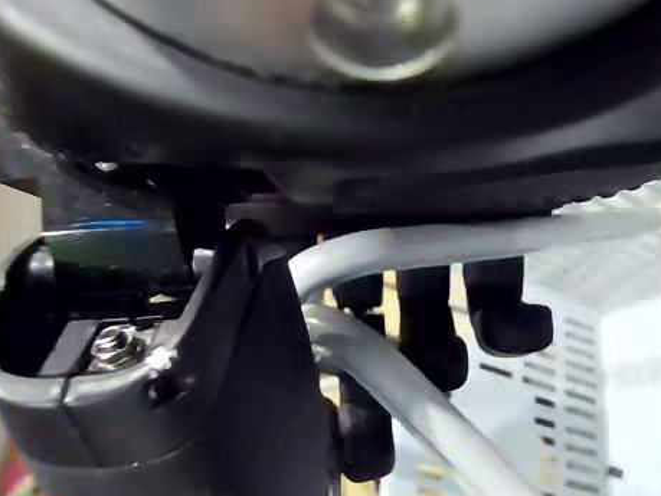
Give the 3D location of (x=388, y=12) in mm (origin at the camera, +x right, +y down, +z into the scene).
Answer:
(6, -24, 46)

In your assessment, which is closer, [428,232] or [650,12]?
[650,12]

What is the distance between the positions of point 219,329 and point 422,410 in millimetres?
58

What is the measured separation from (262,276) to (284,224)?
0.081ft

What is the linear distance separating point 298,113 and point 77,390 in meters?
0.040

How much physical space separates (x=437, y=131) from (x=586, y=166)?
2.5 centimetres

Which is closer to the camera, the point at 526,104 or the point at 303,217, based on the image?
the point at 526,104

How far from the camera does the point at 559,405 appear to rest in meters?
0.335

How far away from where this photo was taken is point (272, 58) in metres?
0.049

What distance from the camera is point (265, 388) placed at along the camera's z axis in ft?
0.211

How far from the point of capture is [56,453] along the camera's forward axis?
0.168 ft

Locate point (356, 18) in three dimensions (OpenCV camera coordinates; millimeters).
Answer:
(3, -23, 46)

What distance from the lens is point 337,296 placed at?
0.114 meters

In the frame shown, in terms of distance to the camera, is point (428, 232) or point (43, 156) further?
point (428, 232)

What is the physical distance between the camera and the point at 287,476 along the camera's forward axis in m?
0.067

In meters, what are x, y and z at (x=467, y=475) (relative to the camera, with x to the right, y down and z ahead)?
(0.032, 0.053, 0.096)

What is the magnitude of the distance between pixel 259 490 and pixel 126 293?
0.035 m

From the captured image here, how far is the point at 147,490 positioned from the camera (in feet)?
0.173

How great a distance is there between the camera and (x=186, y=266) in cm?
6.2

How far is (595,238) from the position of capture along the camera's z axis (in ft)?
0.371
